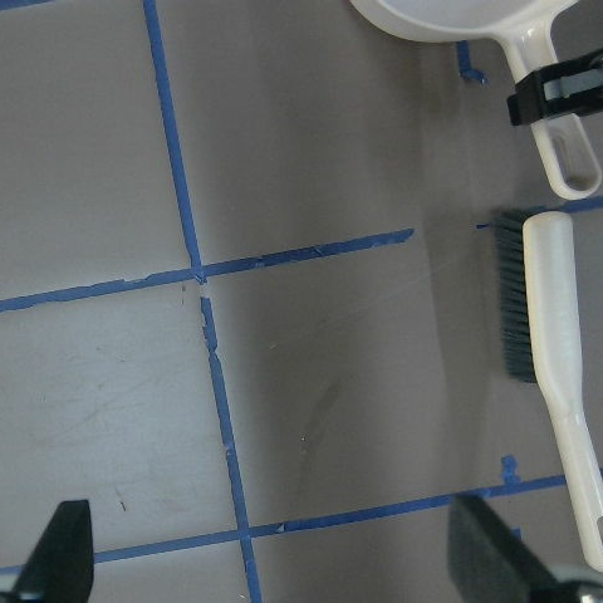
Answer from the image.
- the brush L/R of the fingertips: right
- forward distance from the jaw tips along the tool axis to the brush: 29.5 cm
